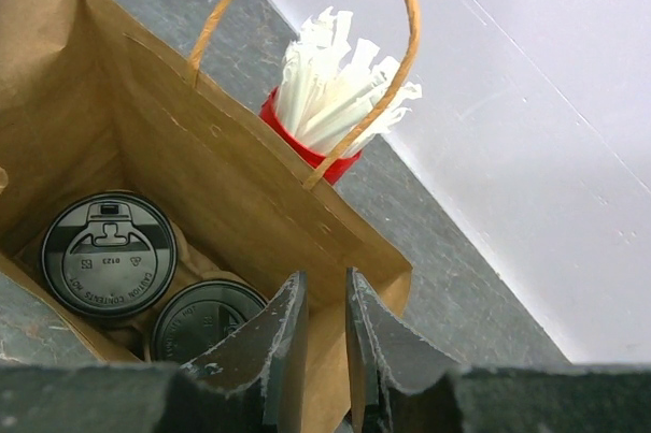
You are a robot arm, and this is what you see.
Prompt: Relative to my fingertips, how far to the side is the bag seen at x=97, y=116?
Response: Left by 14.7 cm.

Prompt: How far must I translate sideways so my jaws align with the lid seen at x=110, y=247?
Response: Left by 15.8 cm.

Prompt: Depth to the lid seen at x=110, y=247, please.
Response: Approx. 33.5 cm.

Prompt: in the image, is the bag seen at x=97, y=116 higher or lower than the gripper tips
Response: Higher.

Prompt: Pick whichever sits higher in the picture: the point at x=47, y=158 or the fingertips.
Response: The point at x=47, y=158.

